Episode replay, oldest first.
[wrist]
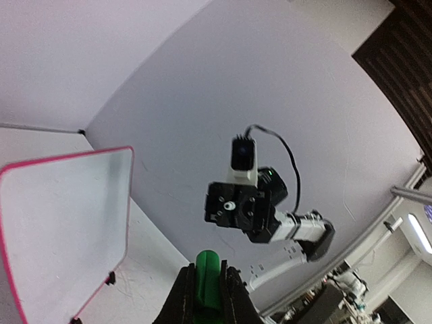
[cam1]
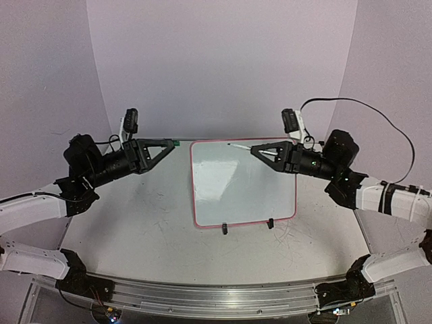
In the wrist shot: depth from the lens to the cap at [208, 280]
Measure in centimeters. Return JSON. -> {"value_cm": 8.2}
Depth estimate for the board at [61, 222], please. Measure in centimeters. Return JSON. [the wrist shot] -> {"value_cm": 25.8}
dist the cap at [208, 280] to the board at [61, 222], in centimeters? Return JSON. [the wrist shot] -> {"value_cm": 26.8}
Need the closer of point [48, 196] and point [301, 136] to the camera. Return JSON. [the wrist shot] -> {"value": "point [48, 196]"}
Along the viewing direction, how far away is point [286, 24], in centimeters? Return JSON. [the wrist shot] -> {"value_cm": 72.7}
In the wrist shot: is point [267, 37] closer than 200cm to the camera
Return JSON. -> {"value": true}
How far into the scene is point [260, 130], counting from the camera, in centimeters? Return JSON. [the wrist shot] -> {"value_cm": 75.6}
